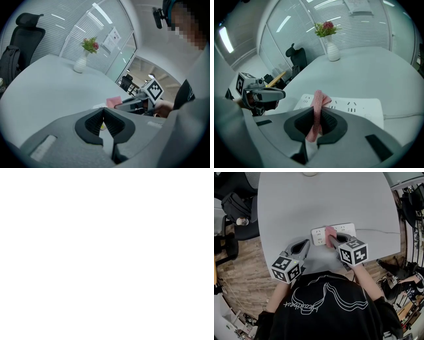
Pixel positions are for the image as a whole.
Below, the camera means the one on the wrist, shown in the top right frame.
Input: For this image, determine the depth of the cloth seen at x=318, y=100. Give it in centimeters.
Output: 9.3 centimeters from the camera.
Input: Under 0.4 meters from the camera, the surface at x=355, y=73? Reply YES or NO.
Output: YES
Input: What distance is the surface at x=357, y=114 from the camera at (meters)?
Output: The surface at x=357, y=114 sits about 0.073 meters away.
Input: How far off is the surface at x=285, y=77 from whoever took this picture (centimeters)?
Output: About 189.0 centimeters from the camera.
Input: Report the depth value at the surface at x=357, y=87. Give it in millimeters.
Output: 140 millimeters or so.
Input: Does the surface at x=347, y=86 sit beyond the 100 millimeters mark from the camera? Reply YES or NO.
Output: YES
